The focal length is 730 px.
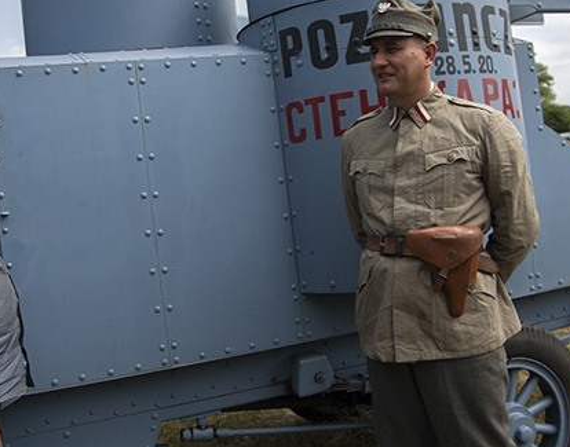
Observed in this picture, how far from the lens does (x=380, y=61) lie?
7.78 ft

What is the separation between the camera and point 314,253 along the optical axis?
2.86 meters

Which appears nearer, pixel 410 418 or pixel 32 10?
pixel 410 418

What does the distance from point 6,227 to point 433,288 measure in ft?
4.66

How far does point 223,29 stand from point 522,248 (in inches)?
77.2

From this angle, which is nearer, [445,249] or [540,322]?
[445,249]

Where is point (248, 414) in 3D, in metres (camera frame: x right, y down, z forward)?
(-0.24, 1.27, 4.90)

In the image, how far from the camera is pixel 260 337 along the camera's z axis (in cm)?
285

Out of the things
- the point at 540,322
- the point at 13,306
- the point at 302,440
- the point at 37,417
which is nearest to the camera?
the point at 13,306

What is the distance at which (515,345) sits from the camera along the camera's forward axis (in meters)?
3.11

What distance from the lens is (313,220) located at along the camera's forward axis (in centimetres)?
286

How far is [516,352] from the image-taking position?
3.12 meters

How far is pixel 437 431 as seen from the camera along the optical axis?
2424mm

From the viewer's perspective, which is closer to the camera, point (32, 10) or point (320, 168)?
point (320, 168)

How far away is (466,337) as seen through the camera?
2333 mm

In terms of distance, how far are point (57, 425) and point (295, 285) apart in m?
1.03

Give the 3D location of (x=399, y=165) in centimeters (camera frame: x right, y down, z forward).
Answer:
(37, -19, 238)

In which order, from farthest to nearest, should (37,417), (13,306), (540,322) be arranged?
1. (540,322)
2. (37,417)
3. (13,306)

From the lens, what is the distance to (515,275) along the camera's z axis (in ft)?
10.6

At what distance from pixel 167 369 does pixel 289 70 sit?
1231 mm

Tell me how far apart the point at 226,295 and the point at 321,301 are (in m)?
0.42

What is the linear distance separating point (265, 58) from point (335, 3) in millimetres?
346

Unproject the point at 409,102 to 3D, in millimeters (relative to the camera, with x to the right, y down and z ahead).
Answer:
(405, -395, 2395)
